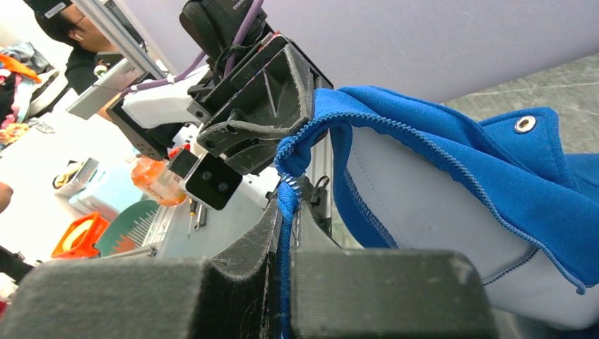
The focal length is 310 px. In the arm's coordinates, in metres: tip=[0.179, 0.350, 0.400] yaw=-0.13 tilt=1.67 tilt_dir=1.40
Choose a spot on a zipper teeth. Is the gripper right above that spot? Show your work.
Zipper teeth: at (463, 171)
Going straight down, the gripper lands at: (293, 206)
Error right in the picture ≈ 0.081 m
Error up in the picture ≈ 0.019 m
Picture right, in the arm's axes = (cos(yaw), sin(yaw)) = (cos(-0.13), sin(-0.13)) = (0.992, -0.130)
Picture up, in the arm's axes = (-sin(yaw), cos(yaw)) = (0.130, 0.992)
Move = error right * picture right + error up * picture up = 0.081 * (0.992, -0.130) + 0.019 * (0.130, 0.992) = (0.083, 0.008) m
New position = tip + move = (0.179, 0.350) + (0.083, 0.008) = (0.262, 0.358) m
Length of the move = sqrt(0.083^2 + 0.008^2) = 0.083 m
Lined up (within 0.02 m)? 0.083 >= 0.02, so no
